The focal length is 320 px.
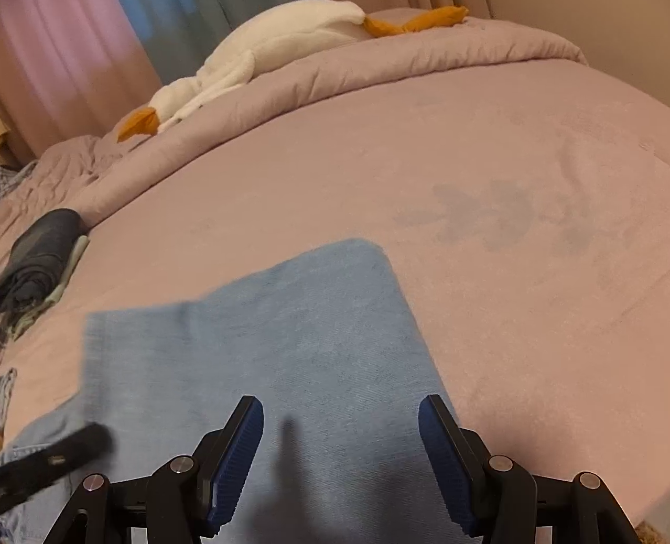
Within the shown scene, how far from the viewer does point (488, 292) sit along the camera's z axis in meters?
0.183

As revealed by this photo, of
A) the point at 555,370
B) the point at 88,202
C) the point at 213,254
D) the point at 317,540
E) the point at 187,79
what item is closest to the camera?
the point at 317,540

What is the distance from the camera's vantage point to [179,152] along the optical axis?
1.843 ft

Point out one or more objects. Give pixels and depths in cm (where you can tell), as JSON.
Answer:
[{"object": "duvet", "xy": [450, 58], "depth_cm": 51.1}, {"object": "plush goose", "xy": [261, 63], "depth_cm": 63.7}, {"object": "rolled dark garment", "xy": [39, 260]}]

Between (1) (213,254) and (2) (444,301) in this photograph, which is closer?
(2) (444,301)

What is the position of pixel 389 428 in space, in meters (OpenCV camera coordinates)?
(0.026, 0.073, 0.137)

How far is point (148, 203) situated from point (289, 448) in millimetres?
552

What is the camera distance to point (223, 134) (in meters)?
0.561

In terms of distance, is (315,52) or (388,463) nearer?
(388,463)

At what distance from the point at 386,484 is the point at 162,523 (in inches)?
4.01

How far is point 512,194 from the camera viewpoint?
0.235 metres

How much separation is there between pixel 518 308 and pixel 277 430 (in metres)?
0.152

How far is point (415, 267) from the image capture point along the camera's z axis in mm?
216

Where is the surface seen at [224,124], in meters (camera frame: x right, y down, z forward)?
(-0.210, -0.288, 0.553)

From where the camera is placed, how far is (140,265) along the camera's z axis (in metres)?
0.367

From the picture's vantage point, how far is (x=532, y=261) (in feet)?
0.613

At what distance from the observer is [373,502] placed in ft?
0.375

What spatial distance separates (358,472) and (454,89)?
53.0cm
